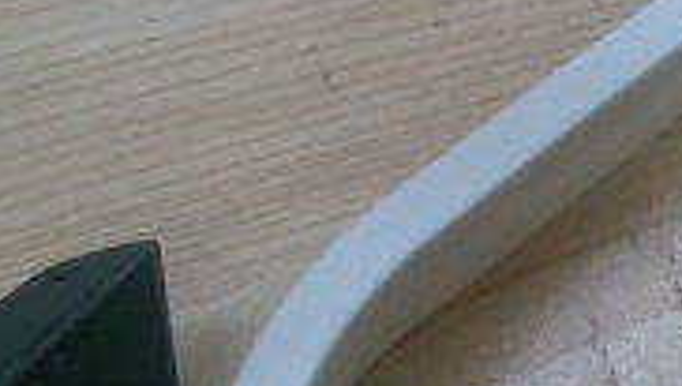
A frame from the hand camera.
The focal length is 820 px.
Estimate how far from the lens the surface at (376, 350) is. 9.7 cm
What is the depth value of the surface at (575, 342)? 9.7 cm
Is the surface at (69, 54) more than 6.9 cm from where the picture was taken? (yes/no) yes
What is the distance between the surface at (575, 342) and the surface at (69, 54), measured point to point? 8.6 cm
